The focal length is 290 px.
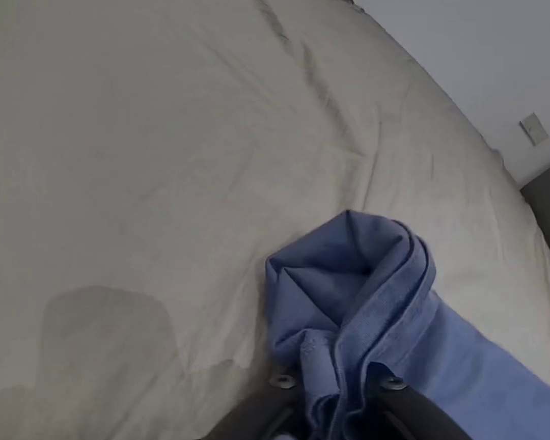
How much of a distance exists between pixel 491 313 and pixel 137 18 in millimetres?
431

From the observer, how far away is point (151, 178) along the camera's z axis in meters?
0.131

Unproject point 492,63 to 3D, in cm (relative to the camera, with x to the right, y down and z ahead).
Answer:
(90.2, -72.7, 90.8)

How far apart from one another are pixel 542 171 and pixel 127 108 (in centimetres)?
177.0

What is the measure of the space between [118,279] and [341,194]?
0.487 ft

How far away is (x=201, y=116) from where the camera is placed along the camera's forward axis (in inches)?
6.65

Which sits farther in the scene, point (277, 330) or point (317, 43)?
point (317, 43)

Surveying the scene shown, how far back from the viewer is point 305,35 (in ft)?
1.168

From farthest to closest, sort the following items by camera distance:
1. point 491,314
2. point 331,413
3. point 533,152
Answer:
point 533,152 > point 491,314 > point 331,413

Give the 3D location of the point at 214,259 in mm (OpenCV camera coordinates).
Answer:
(-27, 17, 126)

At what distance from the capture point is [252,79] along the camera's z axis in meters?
0.220

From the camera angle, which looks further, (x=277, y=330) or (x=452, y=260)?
(x=452, y=260)

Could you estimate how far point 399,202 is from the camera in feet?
0.782

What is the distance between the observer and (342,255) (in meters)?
0.132

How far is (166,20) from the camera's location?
207 millimetres

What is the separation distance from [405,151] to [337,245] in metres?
0.242

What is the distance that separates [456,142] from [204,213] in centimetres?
63.6

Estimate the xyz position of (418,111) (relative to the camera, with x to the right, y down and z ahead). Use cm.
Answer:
(26.5, -21.5, 48.5)

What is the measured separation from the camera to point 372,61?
19.65 inches

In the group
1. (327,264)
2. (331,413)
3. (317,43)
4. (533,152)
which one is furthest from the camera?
(533,152)

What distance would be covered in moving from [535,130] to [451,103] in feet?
1.757

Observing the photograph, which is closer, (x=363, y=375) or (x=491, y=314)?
(x=363, y=375)

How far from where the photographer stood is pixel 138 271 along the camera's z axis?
0.352ft
